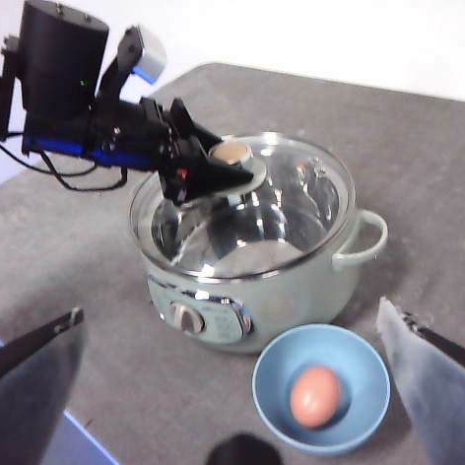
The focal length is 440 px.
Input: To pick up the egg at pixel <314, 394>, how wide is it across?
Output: Roughly 4.4 centimeters.
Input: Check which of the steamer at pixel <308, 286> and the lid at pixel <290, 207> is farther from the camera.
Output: The lid is the more distant one.
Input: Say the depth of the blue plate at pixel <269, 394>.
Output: Around 41.8 centimeters.
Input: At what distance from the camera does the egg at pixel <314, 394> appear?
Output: The egg at pixel <314, 394> sits about 40.4 centimeters away.
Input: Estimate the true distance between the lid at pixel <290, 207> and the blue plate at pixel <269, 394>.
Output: roughly 23.6 centimeters
